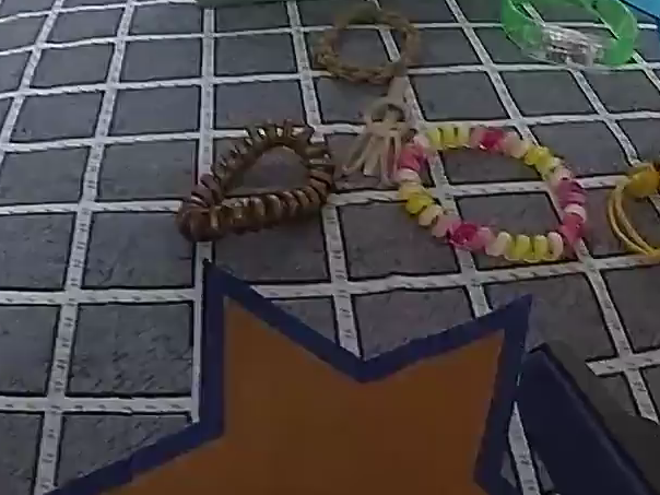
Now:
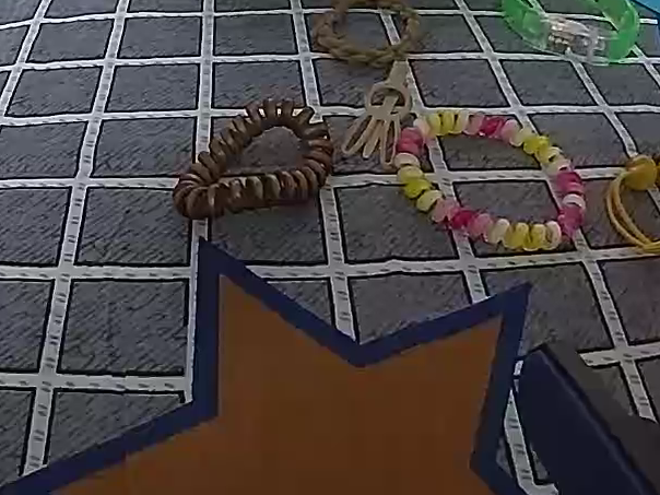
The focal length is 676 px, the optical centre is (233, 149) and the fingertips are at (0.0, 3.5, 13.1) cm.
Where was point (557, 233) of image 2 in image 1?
[559, 244]
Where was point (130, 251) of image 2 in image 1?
[135, 274]
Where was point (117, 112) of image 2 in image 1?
[120, 135]
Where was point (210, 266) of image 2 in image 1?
[214, 287]
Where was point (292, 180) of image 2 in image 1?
[294, 199]
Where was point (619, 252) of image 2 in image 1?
[621, 261]
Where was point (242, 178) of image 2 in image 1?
[243, 199]
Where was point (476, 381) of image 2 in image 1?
[481, 395]
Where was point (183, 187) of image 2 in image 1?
[186, 209]
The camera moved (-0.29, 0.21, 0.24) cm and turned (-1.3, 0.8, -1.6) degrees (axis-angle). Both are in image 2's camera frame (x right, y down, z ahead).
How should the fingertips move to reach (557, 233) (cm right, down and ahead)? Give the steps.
Match in image 1: (559, 244)
Lens distortion: large, but it has little effect on this depth
Corrected for the turn = (559, 244) rotated by (1.3, -0.8, 1.6) degrees = (544, 237)
Shift in x = 544 - 557 = -13 px
Pixels from centre = 544 - 233 = 311 px
Depth = (focal length × move right - pixels from centre × move ahead) / shift = (676 × (-0.29) - 311 × 0.24) / (-13) = (-196.04 - 74.64) / (-13) = -270.68 / (-13) = 20.8 cm
Right of the camera ≈ 10.9 cm
Down from the camera ≈ 2.8 cm
Offset = (right, down, depth) - fingertips = (10.9, 2.8, 20.8) - (0.0, 3.5, 13.1) = (10.9, -0.7, 7.7) cm
If I closed now, would that point be between the fingertips? no
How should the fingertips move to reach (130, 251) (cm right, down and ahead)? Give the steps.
Match in image 1: (135, 274)
Lens distortion: small
Corrected for the turn = (135, 274) rotated by (1.3, -0.8, 1.6) degrees = (123, 256)
Shift in x = 123 - 130 = -7 px, too small to triangulate
Depth by eye ≈ 21.2 cm
Right of the camera = (x - centre x) × depth / focal length = (130 - 233) × 21.2 / 676 = -3.2 cm
Down from the camera = (y - centre y) × depth / focal length = (251 - 149) × 21.2 / 676 = 3.2 cm
Offset = (right, down, depth) - fingertips = (-3.2, 3.2, 21.2) - (0.0, 3.5, 13.1) = (-3.2, -0.3, 8.1) cm
If I closed now, would that point be between the fingertips? no
